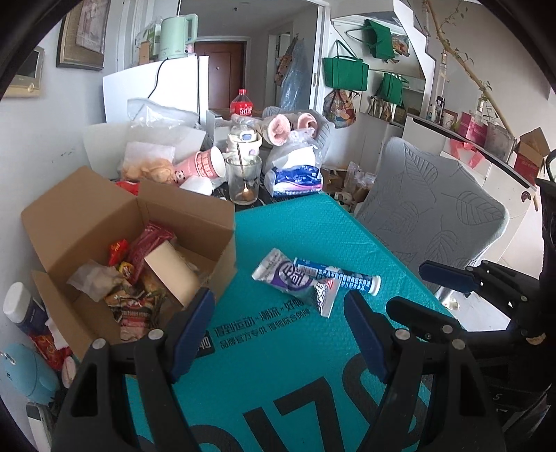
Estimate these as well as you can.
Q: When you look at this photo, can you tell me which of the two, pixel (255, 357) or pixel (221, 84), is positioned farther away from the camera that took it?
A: pixel (221, 84)
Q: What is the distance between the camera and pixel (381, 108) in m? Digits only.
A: 1.92
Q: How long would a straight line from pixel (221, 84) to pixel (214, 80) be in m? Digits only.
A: 0.15
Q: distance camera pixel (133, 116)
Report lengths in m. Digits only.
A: 0.34
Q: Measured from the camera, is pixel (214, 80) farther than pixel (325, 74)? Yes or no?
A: Yes
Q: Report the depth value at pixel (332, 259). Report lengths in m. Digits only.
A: 0.38
